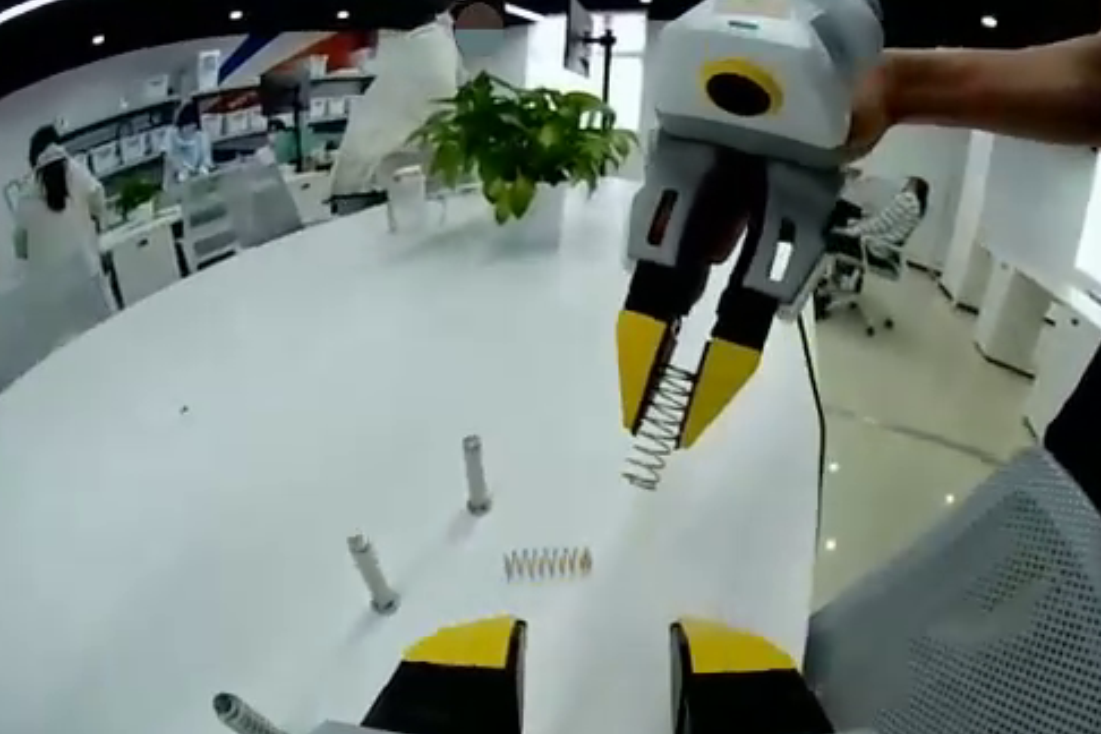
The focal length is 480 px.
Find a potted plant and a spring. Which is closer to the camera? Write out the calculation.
Potted plant: at (531, 143), depth ≈ 70.7 cm
Spring: at (524, 562), depth ≈ 28.1 cm
Compare the depths: 28.1 < 70.7
Closer: spring
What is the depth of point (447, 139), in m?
0.719
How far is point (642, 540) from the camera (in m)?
0.305
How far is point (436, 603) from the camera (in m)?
0.248
